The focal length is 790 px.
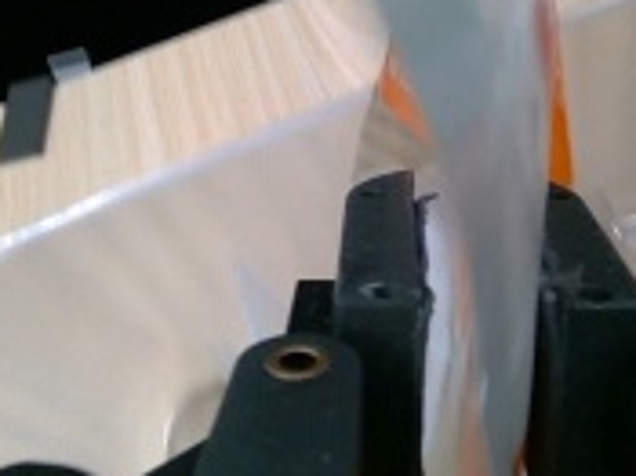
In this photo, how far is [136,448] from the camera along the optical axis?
0.249m

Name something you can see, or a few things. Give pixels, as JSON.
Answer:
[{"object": "packet", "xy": [463, 70]}]

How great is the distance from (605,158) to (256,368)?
0.185 m

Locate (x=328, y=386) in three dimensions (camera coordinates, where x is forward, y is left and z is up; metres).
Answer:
(0.069, -0.001, -0.013)

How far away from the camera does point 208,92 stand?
13.12 inches

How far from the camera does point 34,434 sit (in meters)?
0.201

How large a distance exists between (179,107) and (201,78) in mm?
17

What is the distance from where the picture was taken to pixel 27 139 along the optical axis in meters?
0.346

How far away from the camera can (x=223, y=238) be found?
8.37 inches

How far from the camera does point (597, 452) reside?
0.078 metres

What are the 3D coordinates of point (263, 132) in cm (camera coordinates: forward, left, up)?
(19.2, 1.3, 2.6)

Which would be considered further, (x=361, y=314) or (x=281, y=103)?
(x=281, y=103)

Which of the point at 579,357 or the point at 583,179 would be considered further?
the point at 583,179

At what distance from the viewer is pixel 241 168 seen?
0.639 feet

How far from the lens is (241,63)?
0.338 m

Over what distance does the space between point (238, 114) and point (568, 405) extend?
0.261 metres

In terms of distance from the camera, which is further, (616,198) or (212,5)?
(212,5)
